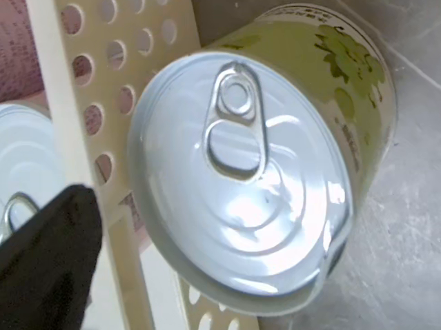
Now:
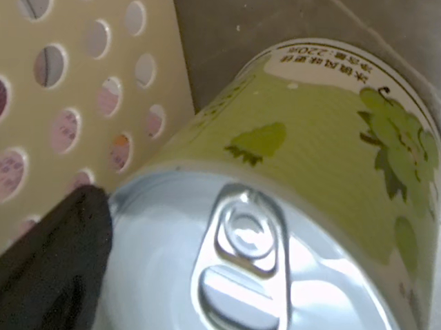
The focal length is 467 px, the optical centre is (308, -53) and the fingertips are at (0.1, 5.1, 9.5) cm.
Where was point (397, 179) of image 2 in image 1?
[340, 69]
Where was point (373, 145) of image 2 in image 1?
[324, 50]
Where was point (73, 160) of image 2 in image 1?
[121, 75]
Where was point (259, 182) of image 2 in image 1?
[241, 58]
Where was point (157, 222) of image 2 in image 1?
[179, 104]
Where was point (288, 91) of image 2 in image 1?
[266, 25]
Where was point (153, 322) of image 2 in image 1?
[177, 181]
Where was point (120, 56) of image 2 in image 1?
[151, 15]
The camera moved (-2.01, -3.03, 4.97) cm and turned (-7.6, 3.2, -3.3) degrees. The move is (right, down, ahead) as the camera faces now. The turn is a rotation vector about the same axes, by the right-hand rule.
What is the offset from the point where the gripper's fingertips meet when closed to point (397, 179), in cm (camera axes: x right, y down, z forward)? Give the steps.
In image 1: (340, 69)
Lens distortion: small
Without the rotation = (340, 69) rotated by (7.6, -3.2, 3.3) degrees = (308, 5)
Disparity in y = 5 − 179 = -174 px
Pixels from centre = 5 − (-53) = 58 px
Depth = (focal length × move down − pixels from centre × move ahead) ÷ disparity = (467 × (-3.03) − 58 × 4.97) ÷ (-174) = (-1415.01 − 288.26) ÷ (-174) = -1703.27 ÷ (-174) = 9.8 cm
Right of the camera ≈ 1.9 cm
Down from the camera ≈ 4.6 cm
From the fingertips = (right, down, depth) − fingertips = (1.9, 4.6, 9.8) − (0.1, 5.1, 9.5) = (1.8, -0.5, 0.3) cm
Between the fingers? maybe
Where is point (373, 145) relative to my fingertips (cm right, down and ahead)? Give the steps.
In image 1: (324, 50)
Lens distortion: small
Without the rotation = (324, 50) rotated by (7.6, -3.2, 3.3) degrees = (294, -13)
Disparity in y = -13 − 145 = -158 px
Pixels from centre = -13 − (-53) = 40 px
Depth = (focal length × move down − pixels from centre × move ahead) ÷ disparity = (467 × (-3.03) − 40 × 4.97) ÷ (-158) = (-1415.01 − 198.8) ÷ (-158) = -1613.81 ÷ (-158) = 10.2 cm
Right of the camera ≈ 1.4 cm
Down from the camera ≈ 4.1 cm
From the fingertips = (right, down, depth) − fingertips = (1.4, 4.1, 10.2) − (0.1, 5.1, 9.5) = (1.3, -1.0, 0.7) cm
Between the fingers? maybe
